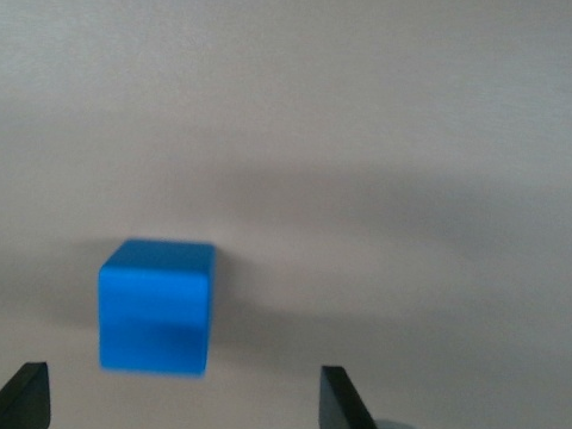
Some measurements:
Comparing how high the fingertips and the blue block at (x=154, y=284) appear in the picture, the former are lower.
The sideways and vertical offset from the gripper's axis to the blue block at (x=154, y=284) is 1.7 centimeters to the left and 2.3 centimeters up.
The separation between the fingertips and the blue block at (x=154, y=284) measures 4.9 centimeters.
